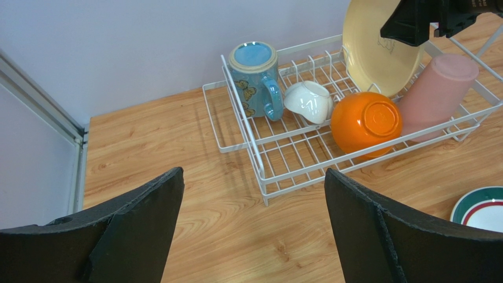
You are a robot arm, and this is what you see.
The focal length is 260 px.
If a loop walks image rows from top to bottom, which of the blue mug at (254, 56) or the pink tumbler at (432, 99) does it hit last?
the pink tumbler

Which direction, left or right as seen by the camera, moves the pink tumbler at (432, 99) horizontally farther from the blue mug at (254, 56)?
right

